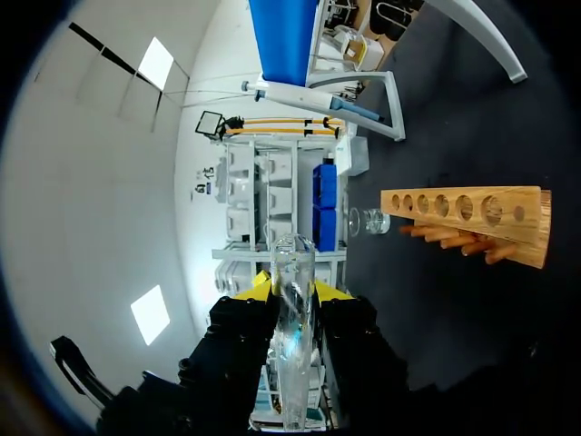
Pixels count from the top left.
Q: How do pixel x=339, y=76 and pixel x=299, y=191 compare, which is closer to the camera?
A: pixel x=339, y=76
Q: Now determine: pixel x=250, y=113 or pixel x=139, y=212, which is farther from the camera?
A: pixel x=250, y=113
Q: Find the distance between pixel x=411, y=170 and the camera.
A: about 0.30 metres
